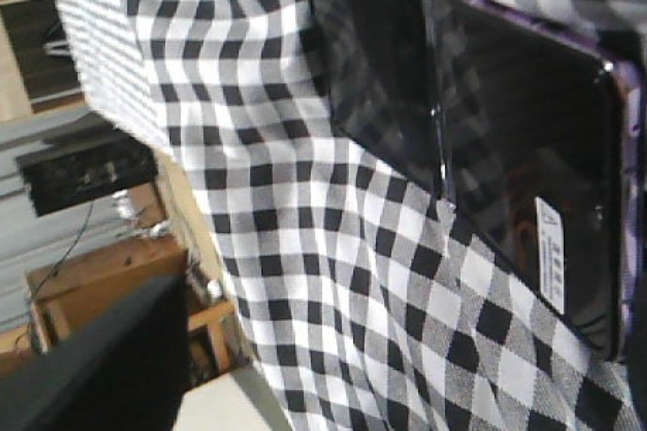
Query: Tell me the distance from the viewpoint to the phone at (500, 110). A rough figure will do. Answer in a sentence.
Result: Seen from the camera, the phone at (500, 110) lies at a depth of 18 cm.
Query: With a tolerance of 1.2 cm, is the gripper pointed at the phone at (500, 110)? Return a boolean.
Result: false
